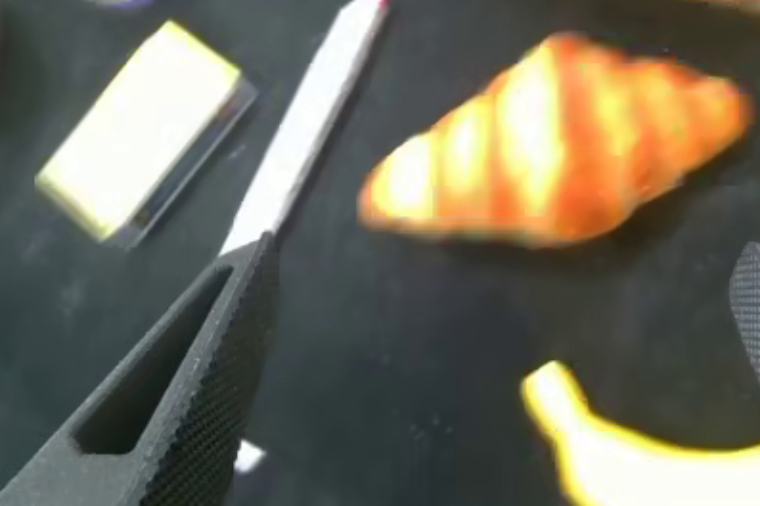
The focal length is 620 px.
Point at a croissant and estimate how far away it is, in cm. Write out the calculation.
Position in the image: (588, 129)
Edge pixels: (495, 79), (605, 231)
Apparent span = √((605 - 495)² + (231 - 79)²) = 188 px
Physical span ≈ 7.4 cm
Distance from the camera = focal length · physical span / apparent span = 620 · 7.4 / 188 = 24.4 cm
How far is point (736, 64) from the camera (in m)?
0.26
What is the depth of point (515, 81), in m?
0.24
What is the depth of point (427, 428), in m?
0.26
